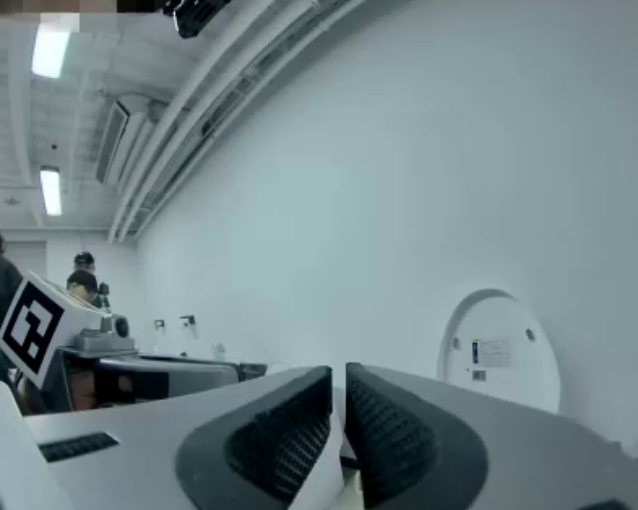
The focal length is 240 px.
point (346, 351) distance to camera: 1.24m
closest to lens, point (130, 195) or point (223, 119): point (223, 119)
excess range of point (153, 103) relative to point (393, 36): 0.65m
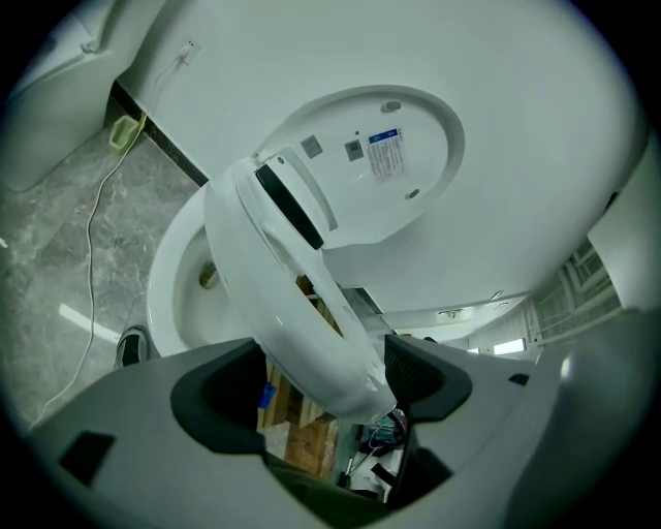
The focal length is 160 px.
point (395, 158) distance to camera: 0.38m
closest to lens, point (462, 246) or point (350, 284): point (462, 246)
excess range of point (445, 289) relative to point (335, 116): 0.90m
